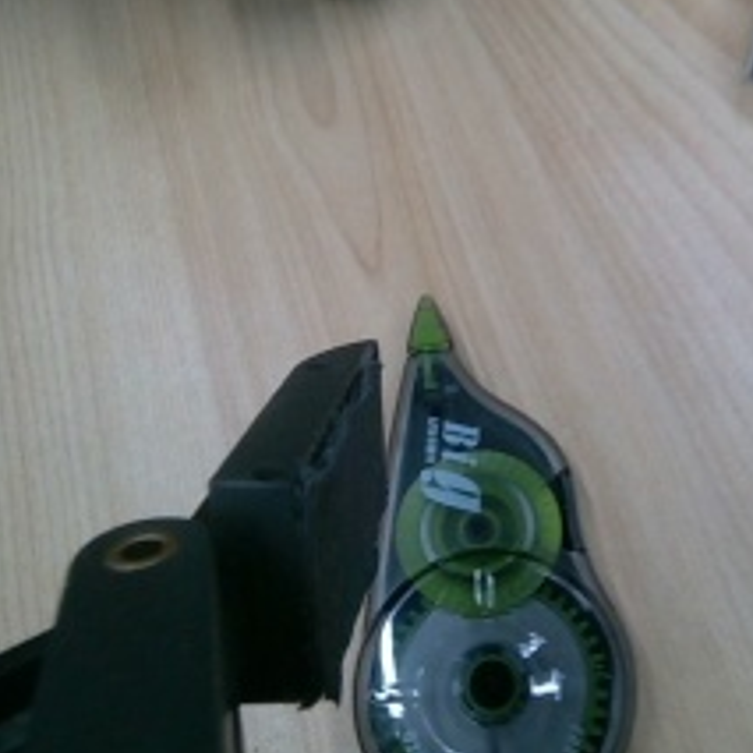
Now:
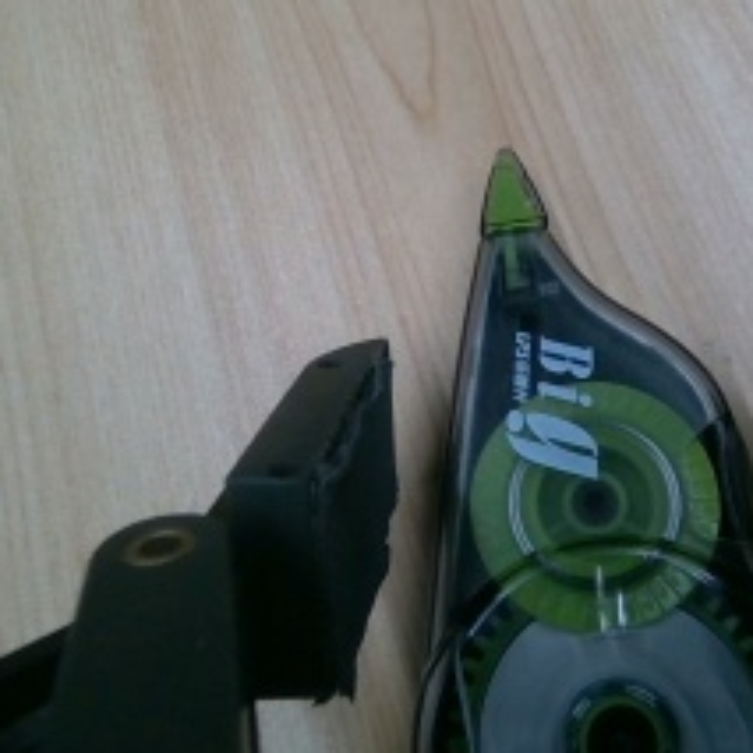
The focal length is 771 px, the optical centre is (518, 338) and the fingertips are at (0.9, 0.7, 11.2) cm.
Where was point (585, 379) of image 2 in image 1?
[473, 448]
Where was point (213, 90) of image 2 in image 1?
[224, 252]
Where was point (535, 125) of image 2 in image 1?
[450, 276]
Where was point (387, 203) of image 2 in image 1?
[345, 332]
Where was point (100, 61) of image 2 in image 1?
[143, 232]
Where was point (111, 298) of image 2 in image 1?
[148, 399]
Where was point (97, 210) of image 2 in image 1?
[139, 337]
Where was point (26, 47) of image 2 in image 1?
[90, 222]
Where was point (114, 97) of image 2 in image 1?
[153, 257]
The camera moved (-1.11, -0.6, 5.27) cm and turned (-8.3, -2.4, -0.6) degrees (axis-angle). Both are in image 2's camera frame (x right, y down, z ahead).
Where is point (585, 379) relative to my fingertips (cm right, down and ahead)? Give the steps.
In image 1: (473, 448)
Lens distortion: small
With the camera's turn undone = (473, 448) rotated by (8.3, 2.4, 0.6) degrees = (505, 335)
Parallax in x = 505 − 585 = -80 px
Pixels from centre = 505 − 518 = -13 px
Depth = (focal length × move right − pixels from centre × move ahead) ÷ parallax = (771 × (-1.11) − (-13) × 5.27) ÷ (-80) = (-855.81 − (-68.51)) ÷ (-80) = -787.3 ÷ (-80) = 9.8 cm
Right of the camera = (x − centre x) × depth ÷ focal length = (585 − 518) × 9.8 ÷ 771 = 0.9 cm
Down from the camera = (y − centre y) × depth ÷ focal length = (379 − 338) × 9.8 ÷ 771 = 0.5 cm
From the fingertips = (right, down, depth) − fingertips = (0.9, 0.5, 9.8) − (0.9, 0.7, 11.2) = (0.0, -0.2, -1.4) cm
Between the fingers? yes
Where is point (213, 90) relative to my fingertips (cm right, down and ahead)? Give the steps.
In image 1: (224, 252)
Lens distortion: small
With the camera's turn undone = (224, 252) rotated by (8.3, 2.4, 0.6) degrees = (255, 135)
Parallax in y = 135 − 90 = 45 px
Pixels from centre = 135 − 338 = -203 px
Depth = (focal length × move down − pixels from centre × move ahead) ÷ parallax = (771 × (-0.6) − (-203) × 5.27) ÷ 45 = (-462.6 − (-1069.81)) ÷ 45 = 607.21 ÷ 45 = 13.5 cm
Right of the camera = (x − centre x) × depth ÷ focal length = (213 − 518) × 13.5 ÷ 771 = -5.3 cm
Down from the camera = (y − centre y) × depth ÷ focal length = (90 − 338) × 13.5 ÷ 771 = -4.3 cm
From the fingertips = (right, down, depth) − fingertips = (-5.3, -4.3, 13.5) − (0.9, 0.7, 11.2) = (-6.2, -5.0, 2.3) cm
Between the fingers? no
